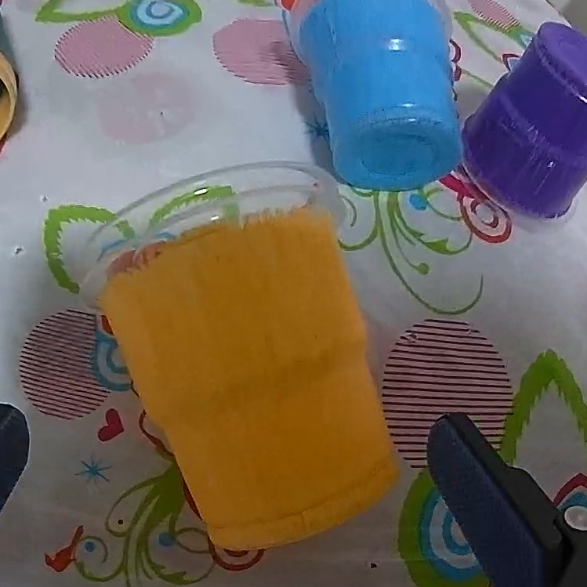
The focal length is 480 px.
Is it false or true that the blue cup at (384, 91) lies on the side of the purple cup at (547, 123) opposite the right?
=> True
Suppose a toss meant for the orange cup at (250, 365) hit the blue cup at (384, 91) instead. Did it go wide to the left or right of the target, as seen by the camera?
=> Right
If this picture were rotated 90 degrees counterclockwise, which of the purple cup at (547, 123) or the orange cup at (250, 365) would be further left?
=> The purple cup
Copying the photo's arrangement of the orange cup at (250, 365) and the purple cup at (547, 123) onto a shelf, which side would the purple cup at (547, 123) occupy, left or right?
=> Right
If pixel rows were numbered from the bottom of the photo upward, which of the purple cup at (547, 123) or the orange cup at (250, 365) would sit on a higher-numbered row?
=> The purple cup
